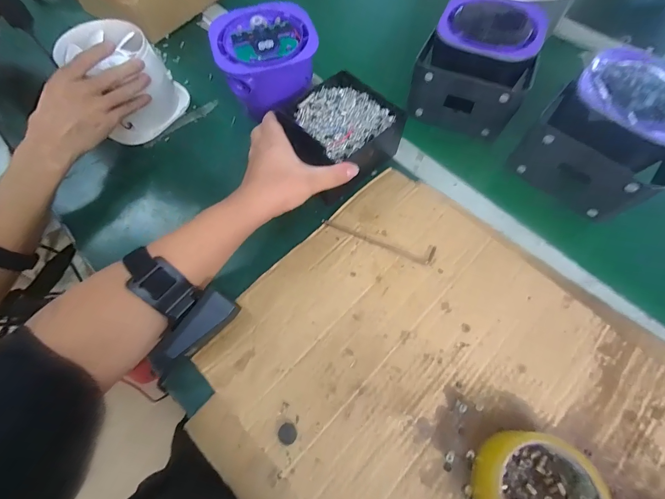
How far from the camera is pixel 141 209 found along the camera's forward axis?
43.0 centimetres

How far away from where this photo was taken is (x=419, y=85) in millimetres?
456

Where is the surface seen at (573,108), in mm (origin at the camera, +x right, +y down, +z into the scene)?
(323, -189, 420)

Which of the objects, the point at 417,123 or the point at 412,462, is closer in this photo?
the point at 412,462

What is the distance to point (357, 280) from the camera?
14.47 inches

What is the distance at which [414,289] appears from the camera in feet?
1.186

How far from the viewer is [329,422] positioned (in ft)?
1.011

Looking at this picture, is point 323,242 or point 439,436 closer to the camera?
point 439,436

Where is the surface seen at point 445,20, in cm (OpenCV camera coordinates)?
(16.1, -32.7, 44.7)

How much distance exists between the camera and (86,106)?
0.383 metres

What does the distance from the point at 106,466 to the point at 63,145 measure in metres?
0.811

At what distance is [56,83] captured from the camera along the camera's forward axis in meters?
0.363

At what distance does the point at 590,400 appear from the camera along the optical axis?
312mm

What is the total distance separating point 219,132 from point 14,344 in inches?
14.10

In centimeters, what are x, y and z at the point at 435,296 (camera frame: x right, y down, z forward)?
(11.7, 5.3, 35.8)

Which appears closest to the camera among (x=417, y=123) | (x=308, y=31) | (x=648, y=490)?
(x=648, y=490)

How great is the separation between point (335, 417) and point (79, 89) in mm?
466

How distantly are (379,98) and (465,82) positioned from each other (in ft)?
0.390

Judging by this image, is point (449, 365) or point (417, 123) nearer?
point (449, 365)

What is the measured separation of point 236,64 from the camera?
0.408m

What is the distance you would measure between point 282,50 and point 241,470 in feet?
1.584

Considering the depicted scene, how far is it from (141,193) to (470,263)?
1.455 feet

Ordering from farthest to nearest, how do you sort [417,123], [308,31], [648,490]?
[417,123]
[308,31]
[648,490]
